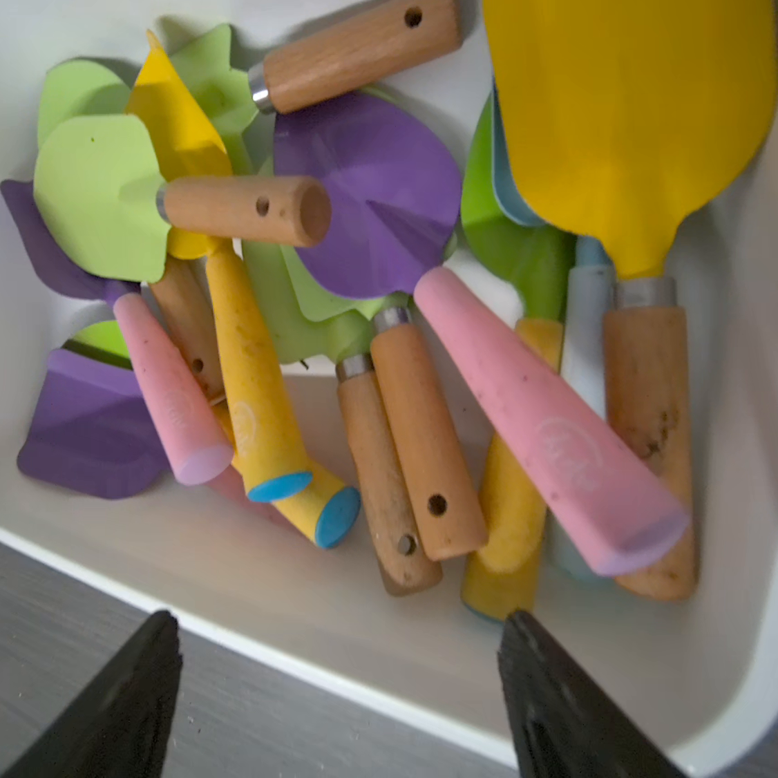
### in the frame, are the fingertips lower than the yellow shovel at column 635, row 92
yes

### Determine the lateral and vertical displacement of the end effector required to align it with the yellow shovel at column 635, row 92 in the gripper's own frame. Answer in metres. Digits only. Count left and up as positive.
[-0.077, 0.094]

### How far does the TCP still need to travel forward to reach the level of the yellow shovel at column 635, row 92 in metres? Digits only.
0.082

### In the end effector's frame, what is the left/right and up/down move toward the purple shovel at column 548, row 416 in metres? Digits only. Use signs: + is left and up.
[-0.054, 0.021]

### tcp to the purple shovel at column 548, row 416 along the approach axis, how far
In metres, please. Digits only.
0.044

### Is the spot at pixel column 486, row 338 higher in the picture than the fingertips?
yes

